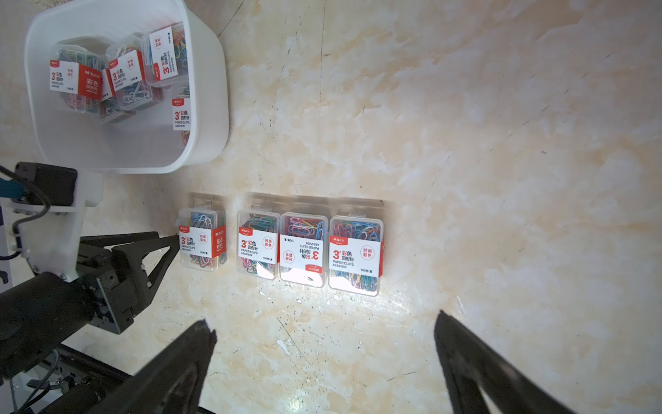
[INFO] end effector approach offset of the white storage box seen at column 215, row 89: 7.7 in
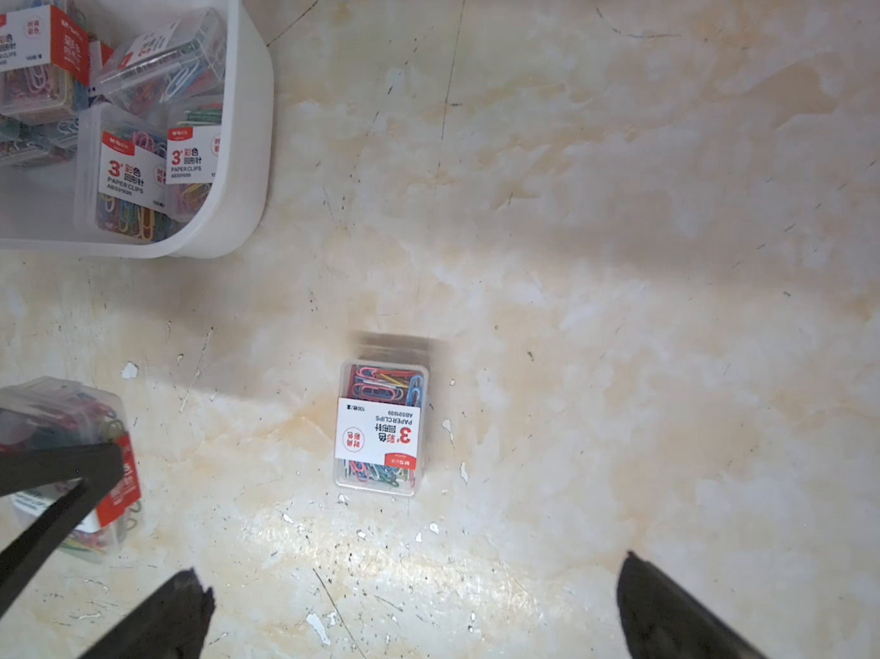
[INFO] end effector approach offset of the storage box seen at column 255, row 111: 8.3 in
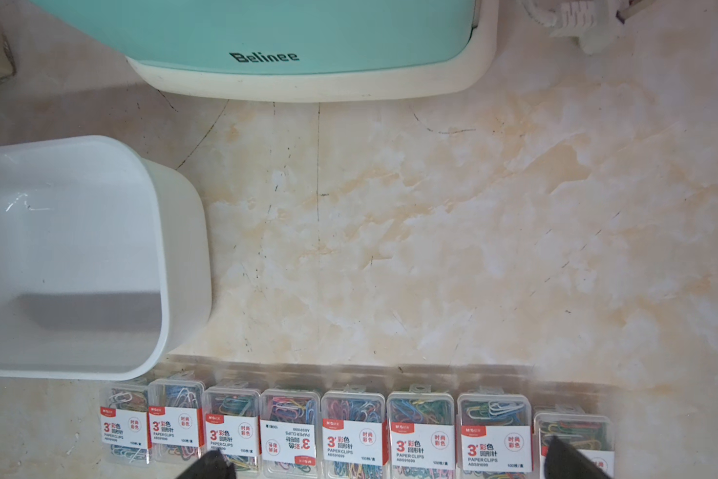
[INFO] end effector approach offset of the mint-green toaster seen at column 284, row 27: 6.1 in
